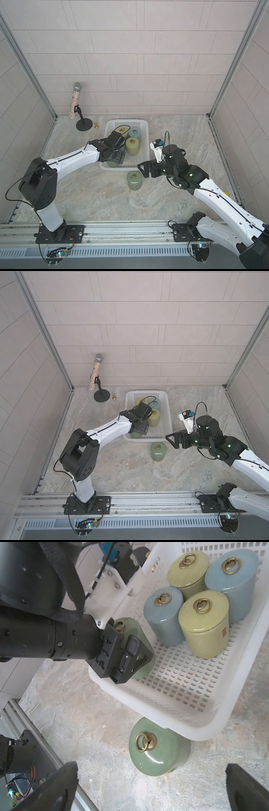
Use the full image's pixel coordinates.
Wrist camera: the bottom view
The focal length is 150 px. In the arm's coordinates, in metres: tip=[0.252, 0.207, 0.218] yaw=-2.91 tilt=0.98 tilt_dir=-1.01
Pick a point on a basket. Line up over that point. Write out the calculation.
Basket: at (199, 733)
Where the gripper would land: (203, 762)
Offset right in the picture ≈ 0.015 m (measured in the arm's xy plane; from this camera angle, the point appears left of the landing spot)
Offset up in the picture ≈ 0.030 m
Picture right, in the arm's axes = (cos(yaw), sin(yaw)) = (cos(-2.91), sin(-2.91)) = (-0.973, -0.230)
Picture up, in the arm's axes = (-sin(yaw), cos(yaw)) = (0.230, -0.973)
Move = offset right × picture right + offset up × picture up = 0.015 × (-0.973, -0.230) + 0.030 × (0.230, -0.973) = (-0.008, -0.033) m
Target = tip + move = (0.252, 0.207) + (-0.008, -0.033) = (0.244, 0.174) m
Length of the move = √((-0.008)² + (-0.033)²) = 0.034 m
Lined up before the move (within 0.02 m)? 0.034 ≥ 0.02, so no
